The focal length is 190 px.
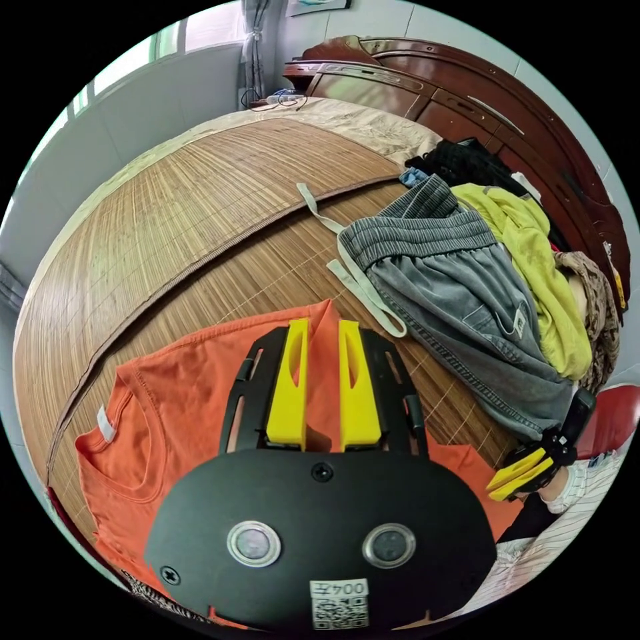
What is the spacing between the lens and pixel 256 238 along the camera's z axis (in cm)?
22.9

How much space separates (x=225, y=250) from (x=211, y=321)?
9.9 cm

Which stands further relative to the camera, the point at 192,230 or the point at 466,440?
the point at 192,230

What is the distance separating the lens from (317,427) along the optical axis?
0.17 meters

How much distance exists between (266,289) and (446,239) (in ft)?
0.76

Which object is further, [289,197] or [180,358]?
[289,197]

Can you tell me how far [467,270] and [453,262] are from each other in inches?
0.78

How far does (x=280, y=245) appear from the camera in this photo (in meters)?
0.23

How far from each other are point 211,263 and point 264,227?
0.09 m

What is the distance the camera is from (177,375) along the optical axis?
0.16 metres

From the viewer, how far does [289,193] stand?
0.842 feet

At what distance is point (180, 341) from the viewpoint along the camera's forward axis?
169mm

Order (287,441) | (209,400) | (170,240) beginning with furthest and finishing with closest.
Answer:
(170,240) > (209,400) > (287,441)

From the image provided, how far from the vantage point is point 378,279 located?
19.5 centimetres

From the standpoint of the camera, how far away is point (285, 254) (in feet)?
0.74

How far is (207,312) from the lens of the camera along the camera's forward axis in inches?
7.49

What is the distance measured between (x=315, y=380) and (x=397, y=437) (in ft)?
0.41

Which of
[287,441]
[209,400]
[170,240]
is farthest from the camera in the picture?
[170,240]

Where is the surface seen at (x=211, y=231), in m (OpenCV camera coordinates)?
(-0.158, -0.135, 0.219)

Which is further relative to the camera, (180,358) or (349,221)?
(349,221)

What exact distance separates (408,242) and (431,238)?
0.115 ft

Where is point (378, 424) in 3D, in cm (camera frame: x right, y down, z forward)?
(2.1, 3.8, 6.5)

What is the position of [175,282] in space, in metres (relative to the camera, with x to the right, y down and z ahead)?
(-0.183, -0.055, 0.187)
